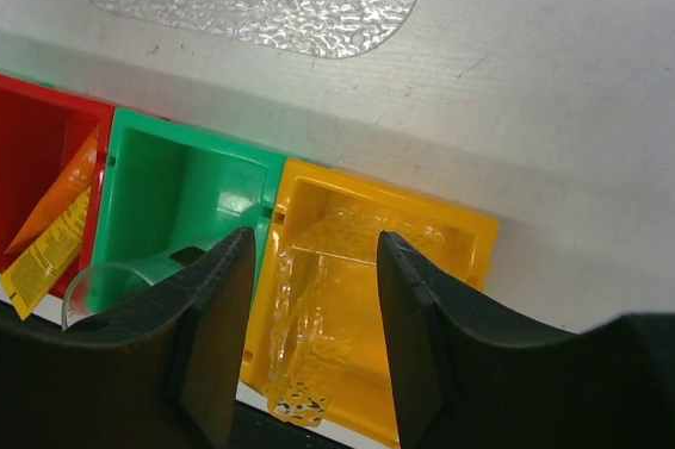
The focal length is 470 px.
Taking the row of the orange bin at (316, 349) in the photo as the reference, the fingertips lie above it.
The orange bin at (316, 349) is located 0.211 m from the end effector's fingertips.
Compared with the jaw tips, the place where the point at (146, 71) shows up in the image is higher.
